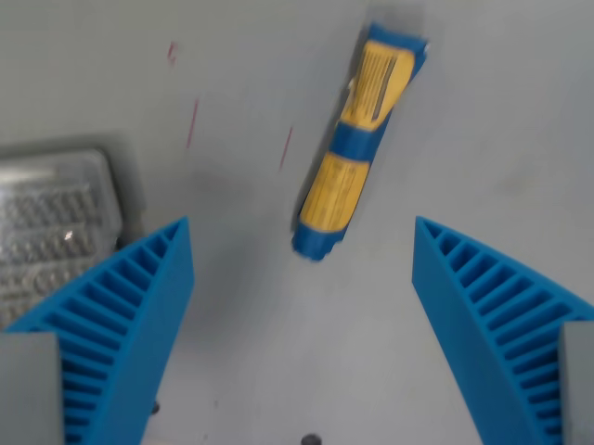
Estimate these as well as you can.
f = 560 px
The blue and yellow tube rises 1.4 in from the tabletop.
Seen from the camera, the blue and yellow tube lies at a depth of 13.1 in.
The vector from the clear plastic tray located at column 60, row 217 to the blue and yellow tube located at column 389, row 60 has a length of 9.3 in.
